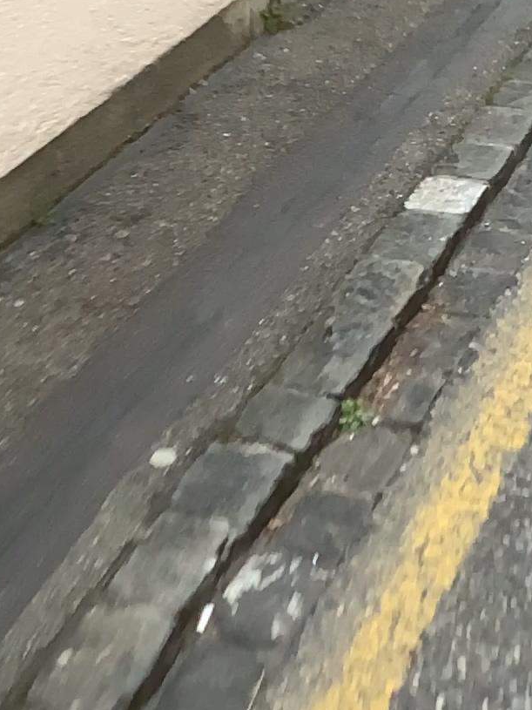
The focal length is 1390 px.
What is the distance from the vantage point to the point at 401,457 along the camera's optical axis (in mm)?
1989

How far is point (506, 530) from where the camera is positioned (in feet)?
5.97

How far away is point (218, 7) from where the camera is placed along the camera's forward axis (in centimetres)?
308

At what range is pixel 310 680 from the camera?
1648 mm

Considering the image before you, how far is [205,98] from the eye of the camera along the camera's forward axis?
2.96m

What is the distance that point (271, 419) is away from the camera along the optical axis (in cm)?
204

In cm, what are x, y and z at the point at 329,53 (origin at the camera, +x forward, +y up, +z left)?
(311, 68, -15)

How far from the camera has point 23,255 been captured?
2.46 meters

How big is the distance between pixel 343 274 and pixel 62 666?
91 centimetres

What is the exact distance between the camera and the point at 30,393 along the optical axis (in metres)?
2.12

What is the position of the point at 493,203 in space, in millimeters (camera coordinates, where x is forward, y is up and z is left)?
(2554, 281, -422)

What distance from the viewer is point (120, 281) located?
237 centimetres

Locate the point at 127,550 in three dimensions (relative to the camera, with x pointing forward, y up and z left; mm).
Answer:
(1831, -253, 180)
